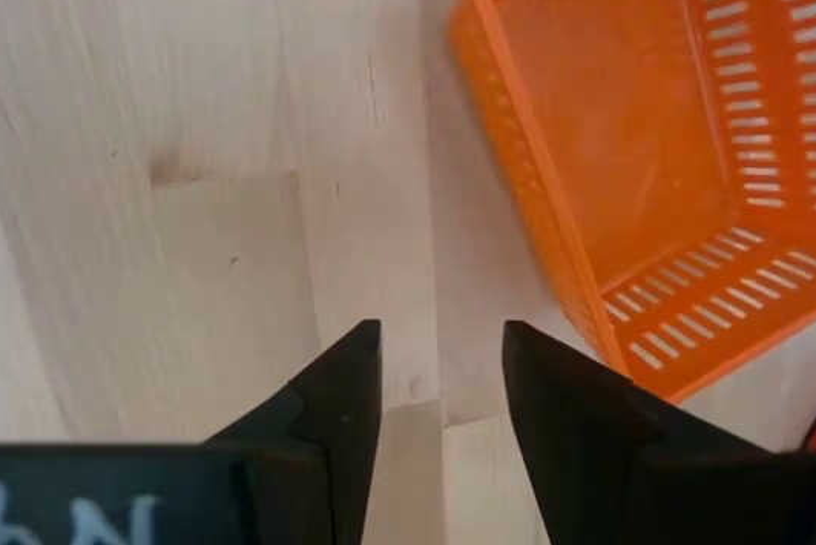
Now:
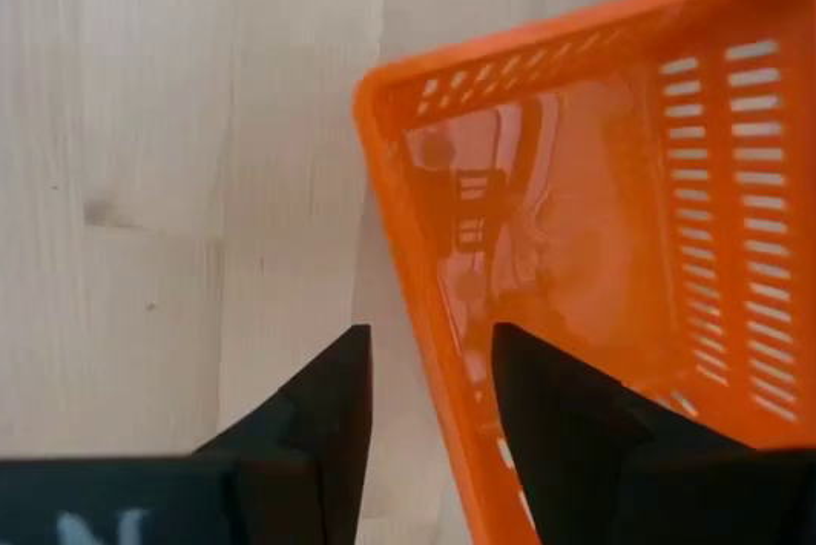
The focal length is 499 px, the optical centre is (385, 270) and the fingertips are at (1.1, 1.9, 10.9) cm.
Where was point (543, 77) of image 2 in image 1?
out of view
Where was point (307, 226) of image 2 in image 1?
[376, 140]
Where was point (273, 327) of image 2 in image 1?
[359, 251]
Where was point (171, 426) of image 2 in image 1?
[274, 374]
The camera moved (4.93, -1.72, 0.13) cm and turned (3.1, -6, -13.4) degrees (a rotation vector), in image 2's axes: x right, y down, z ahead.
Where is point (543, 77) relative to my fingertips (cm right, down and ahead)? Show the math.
Same point in image 1: out of view, so can't triangulate
Depth ≈ 15.0 cm
Right of the camera = (x − centre x) × depth / focal length = (543 − 385) × 15.0 / 499 = 4.7 cm
Down from the camera = (y − centre y) × depth / focal length = (77 − 270) × 15.0 / 499 = -5.8 cm
From the fingertips = (right, down, depth) − fingertips = (4.7, -5.8, 15.0) − (1.1, 1.9, 10.9) = (3.6, -7.7, 4.1) cm
Between the fingers? no
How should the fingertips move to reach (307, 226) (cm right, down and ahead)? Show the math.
Same point in image 1: (376, 140)
Lens distortion: small
Without the rotation = (376, 140) rotated by (-3.1, 6, 13.4) degrees = (455, 175)
Disparity in x = 455 − 307 = 148 px
Pixels from centre = 455 − 385 = 70 px
Depth = (focal length × move right − pixels from centre × move ahead) / disparity = (499 × 4.93 − 70 × 0.13) / 148 = (2460.07 − 9.1) / 148 = 2450.97 / 148 = 16.6 cm
Right of the camera = (x − centre x) × depth / focal length = (307 − 385) × 16.6 / 499 = -2.6 cm
Down from the camera = (y − centre y) × depth / focal length = (226 − 270) × 16.6 / 499 = -1.5 cm
From the fingertips = (right, down, depth) − fingertips = (-2.6, -1.5, 16.6) − (1.1, 1.9, 10.9) = (-3.7, -3.4, 5.7) cm
Between the fingers? no
